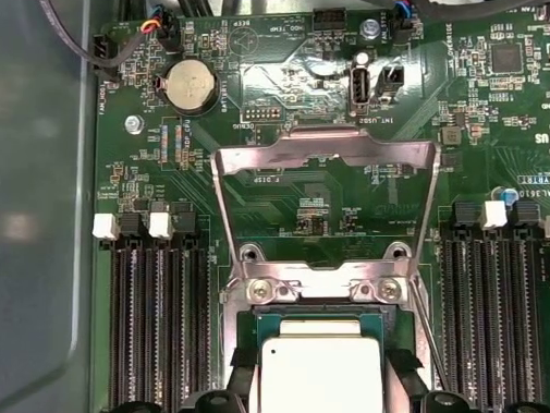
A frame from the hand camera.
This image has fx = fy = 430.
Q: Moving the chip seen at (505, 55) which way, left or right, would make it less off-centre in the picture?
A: left
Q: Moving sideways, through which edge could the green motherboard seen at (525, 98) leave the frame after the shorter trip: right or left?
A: right
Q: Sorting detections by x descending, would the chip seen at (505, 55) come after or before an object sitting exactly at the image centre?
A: before
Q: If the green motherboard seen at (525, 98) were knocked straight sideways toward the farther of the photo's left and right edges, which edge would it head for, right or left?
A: left
